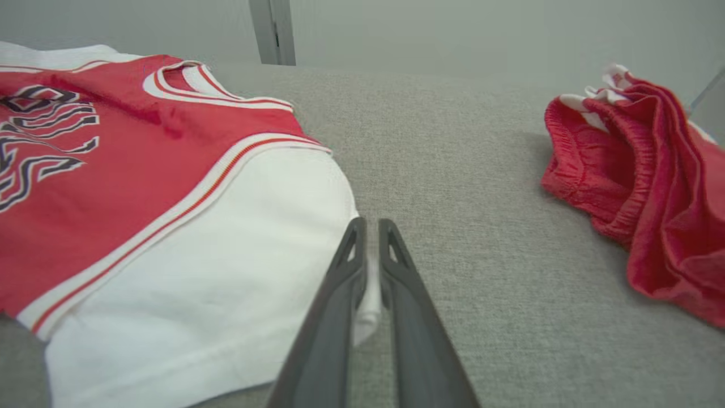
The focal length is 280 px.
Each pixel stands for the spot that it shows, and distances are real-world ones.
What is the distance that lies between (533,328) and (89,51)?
441 millimetres

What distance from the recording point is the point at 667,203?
131mm

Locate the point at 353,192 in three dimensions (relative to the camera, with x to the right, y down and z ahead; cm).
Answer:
(-0.5, -0.6, 17.3)

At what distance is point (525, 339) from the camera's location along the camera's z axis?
123 millimetres

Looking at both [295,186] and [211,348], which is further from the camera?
[295,186]

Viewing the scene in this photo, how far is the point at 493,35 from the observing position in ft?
1.77

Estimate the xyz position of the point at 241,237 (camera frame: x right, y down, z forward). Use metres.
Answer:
(-0.057, 0.017, 0.131)

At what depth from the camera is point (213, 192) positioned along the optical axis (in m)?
0.15

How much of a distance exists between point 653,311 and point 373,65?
0.58m

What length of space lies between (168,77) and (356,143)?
7.11 inches

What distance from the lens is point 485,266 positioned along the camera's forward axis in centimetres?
14.5

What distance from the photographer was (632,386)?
111 mm

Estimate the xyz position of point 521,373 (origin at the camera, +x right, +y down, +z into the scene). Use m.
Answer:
(0.067, 0.072, 0.114)

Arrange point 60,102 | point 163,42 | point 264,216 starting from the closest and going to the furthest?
point 264,216
point 60,102
point 163,42

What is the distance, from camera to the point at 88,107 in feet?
0.68

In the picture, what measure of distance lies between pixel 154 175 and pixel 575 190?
253mm

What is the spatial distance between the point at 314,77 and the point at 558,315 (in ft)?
0.94

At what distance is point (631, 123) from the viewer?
153 millimetres

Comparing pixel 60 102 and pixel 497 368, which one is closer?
pixel 497 368

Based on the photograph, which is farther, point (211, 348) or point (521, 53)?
point (521, 53)

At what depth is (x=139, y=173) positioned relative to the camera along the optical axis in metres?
0.16

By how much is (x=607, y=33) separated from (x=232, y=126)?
723 mm

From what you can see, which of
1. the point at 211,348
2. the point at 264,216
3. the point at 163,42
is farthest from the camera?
the point at 163,42
